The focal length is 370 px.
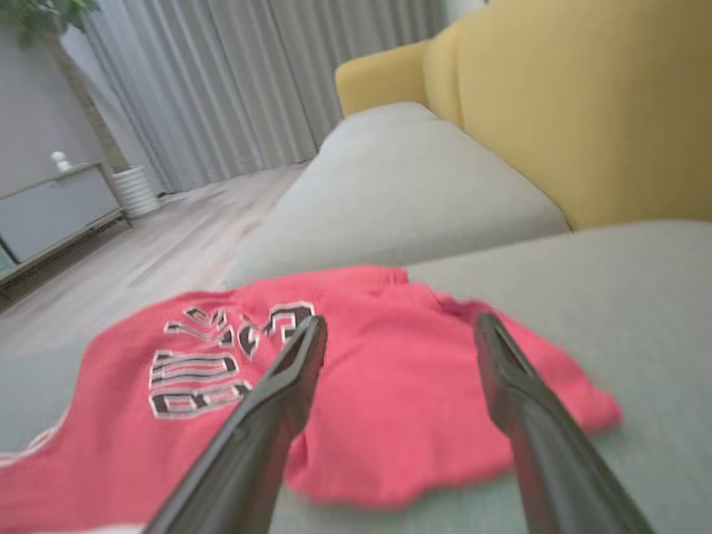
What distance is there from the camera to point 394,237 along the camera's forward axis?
0.534 meters

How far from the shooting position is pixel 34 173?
2.586m

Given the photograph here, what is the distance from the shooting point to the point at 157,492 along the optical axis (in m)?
0.185

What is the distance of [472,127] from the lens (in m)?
1.238

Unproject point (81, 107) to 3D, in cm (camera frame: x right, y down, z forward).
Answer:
(-205.1, -119.6, 299.1)

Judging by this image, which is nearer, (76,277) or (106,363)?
(106,363)

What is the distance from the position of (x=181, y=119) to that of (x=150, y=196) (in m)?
0.865

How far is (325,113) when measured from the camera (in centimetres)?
343.6

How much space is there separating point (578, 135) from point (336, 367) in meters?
0.472

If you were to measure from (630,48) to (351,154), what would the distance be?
745mm

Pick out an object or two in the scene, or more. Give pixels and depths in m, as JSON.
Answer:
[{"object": "jersey", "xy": [380, 385], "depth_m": 0.212}]

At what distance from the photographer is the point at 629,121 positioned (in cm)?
40.3

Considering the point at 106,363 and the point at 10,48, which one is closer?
the point at 106,363

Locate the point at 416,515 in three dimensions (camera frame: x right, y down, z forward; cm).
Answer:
(2.6, 11.1, 15.1)

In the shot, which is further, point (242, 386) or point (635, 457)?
point (242, 386)

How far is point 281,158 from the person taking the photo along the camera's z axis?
3.625 m

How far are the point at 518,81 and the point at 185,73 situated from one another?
3.465m

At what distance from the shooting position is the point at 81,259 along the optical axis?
7.940 ft
